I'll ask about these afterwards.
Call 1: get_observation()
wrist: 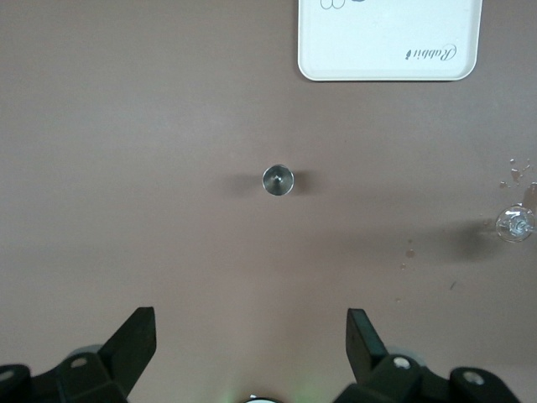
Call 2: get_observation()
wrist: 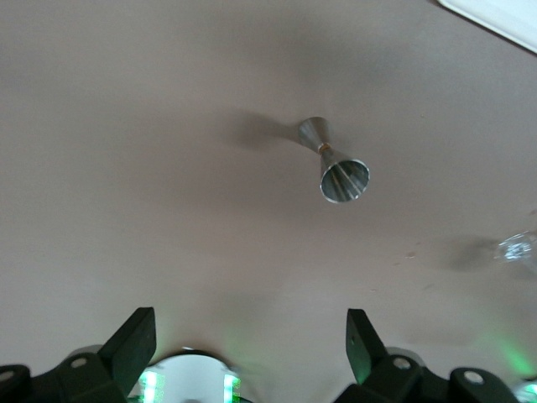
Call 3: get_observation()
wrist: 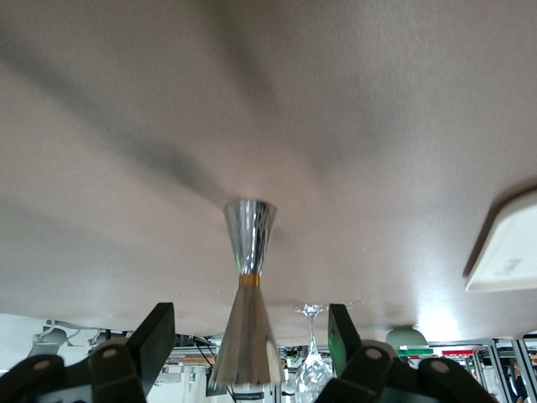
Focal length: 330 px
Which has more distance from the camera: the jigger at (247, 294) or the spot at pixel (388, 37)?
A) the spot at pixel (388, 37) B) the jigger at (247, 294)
B
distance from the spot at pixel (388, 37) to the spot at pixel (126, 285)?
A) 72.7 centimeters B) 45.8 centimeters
B
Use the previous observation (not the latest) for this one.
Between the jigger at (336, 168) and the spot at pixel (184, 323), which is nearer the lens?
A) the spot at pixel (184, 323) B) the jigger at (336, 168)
B
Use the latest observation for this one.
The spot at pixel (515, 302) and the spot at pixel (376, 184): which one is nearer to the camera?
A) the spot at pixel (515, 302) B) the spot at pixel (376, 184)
B
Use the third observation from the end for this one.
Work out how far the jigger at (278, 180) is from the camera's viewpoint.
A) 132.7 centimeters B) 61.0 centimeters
B
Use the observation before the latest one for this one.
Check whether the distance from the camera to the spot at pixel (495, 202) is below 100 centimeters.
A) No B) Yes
B
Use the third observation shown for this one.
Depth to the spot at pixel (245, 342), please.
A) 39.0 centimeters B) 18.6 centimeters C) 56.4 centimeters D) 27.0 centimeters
B
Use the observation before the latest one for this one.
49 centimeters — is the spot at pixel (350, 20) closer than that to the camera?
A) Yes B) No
A
